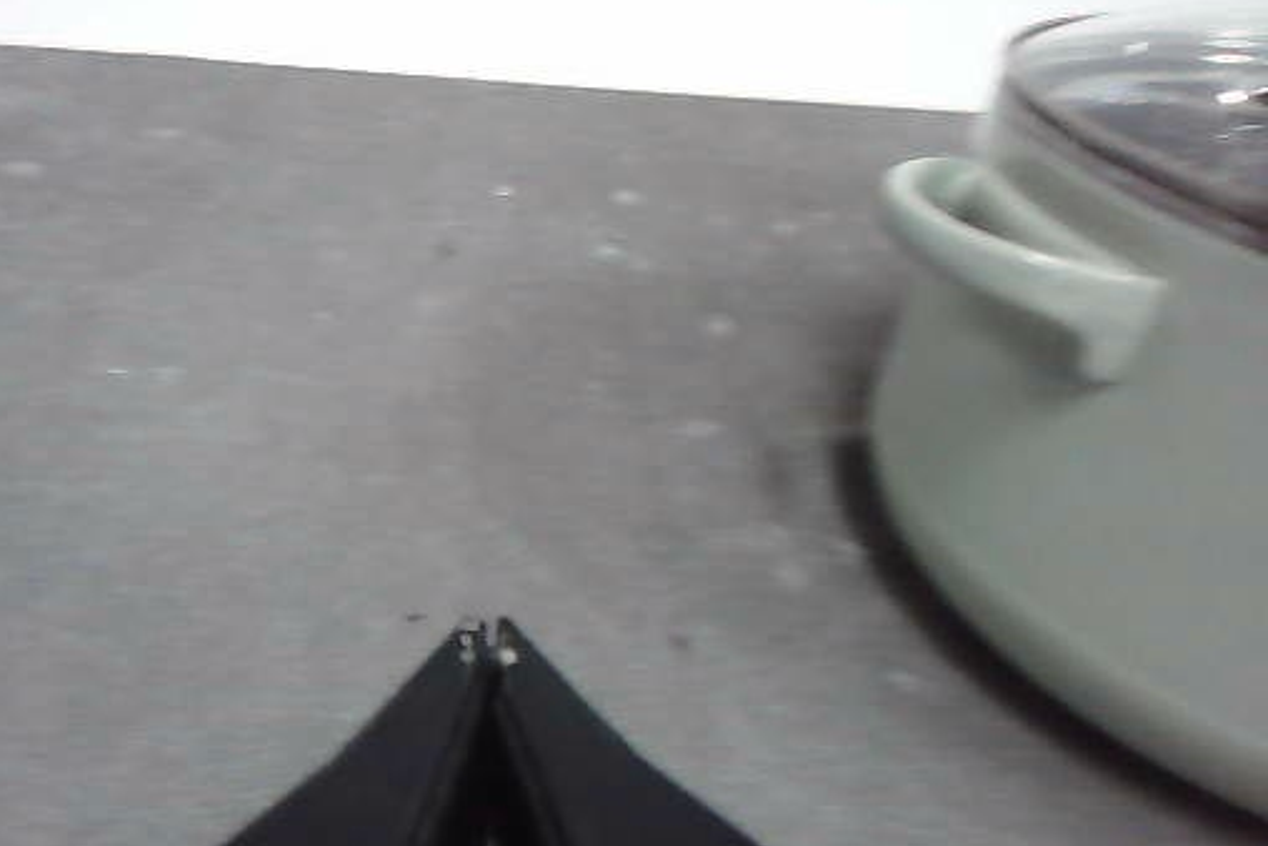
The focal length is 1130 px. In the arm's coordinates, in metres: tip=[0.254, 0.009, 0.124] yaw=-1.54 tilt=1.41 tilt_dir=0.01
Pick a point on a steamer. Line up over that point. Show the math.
Steamer: pixel (1094, 454)
Going straight down, the gripper lands: below the picture
Offset right in the picture ≈ 0.137 m
Offset up in the picture ≈ 0.112 m
Picture right, in the arm's axes = (cos(yaw), sin(yaw)) = (cos(-1.54), sin(-1.54)) = (0.031, -1.000)
Picture up, in the arm's axes = (-sin(yaw), cos(yaw)) = (1.000, 0.031)
Move = offset right · picture right + offset up · picture up = 0.137 · (0.031, -1.000) + 0.112 · (1.000, 0.031) = (0.116, -0.134) m
Target = tip + move = (0.254, 0.009) + (0.116, -0.134) = (0.370, -0.125) m
Length of the move = √(0.116² + (-0.134)²) = 0.177 m
Already lined up (within 0.02 m)? 0.177 ≥ 0.02, so no
